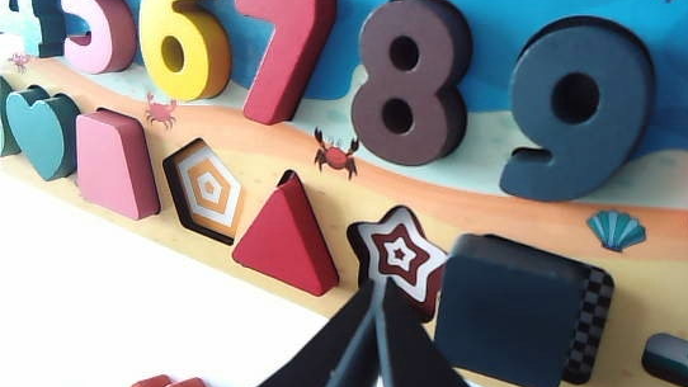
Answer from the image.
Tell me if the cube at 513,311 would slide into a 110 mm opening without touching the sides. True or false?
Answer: true
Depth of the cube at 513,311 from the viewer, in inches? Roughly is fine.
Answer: About 5 in.
